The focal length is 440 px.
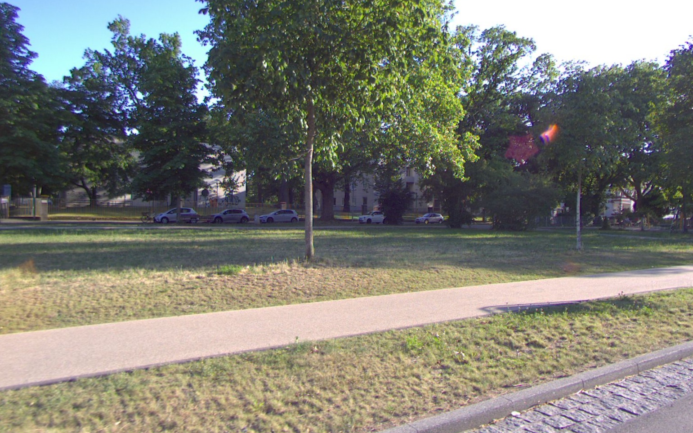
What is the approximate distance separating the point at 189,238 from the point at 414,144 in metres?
14.1

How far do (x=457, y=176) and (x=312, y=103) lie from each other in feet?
81.8

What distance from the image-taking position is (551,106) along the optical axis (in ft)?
46.5

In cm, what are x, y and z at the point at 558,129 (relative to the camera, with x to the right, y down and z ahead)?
(654, -258, 1383)

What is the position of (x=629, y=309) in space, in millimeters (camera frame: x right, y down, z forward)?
(4422, 1392, 7078)

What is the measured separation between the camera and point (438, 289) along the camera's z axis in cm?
771

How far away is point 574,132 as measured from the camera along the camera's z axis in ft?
54.8

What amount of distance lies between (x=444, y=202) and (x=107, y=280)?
28204 millimetres

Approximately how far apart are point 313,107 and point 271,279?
14.5ft

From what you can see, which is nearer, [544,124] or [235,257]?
[235,257]

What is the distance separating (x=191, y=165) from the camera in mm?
27626

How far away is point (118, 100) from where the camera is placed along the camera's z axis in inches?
1859

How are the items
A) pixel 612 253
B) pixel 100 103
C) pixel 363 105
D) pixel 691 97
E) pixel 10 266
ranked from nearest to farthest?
pixel 10 266, pixel 363 105, pixel 612 253, pixel 691 97, pixel 100 103

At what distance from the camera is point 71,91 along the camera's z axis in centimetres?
4338

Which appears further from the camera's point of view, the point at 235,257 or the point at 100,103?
the point at 100,103

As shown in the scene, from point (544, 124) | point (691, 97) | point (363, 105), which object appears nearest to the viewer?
point (363, 105)

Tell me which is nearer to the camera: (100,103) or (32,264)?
(32,264)

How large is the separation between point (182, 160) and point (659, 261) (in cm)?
2376

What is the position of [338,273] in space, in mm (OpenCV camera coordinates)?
(-158, 1010, 8256)

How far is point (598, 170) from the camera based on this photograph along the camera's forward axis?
575 inches

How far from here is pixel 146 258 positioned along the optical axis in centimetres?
958

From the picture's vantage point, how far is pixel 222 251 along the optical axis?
36.2 feet

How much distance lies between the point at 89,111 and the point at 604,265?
5192 cm
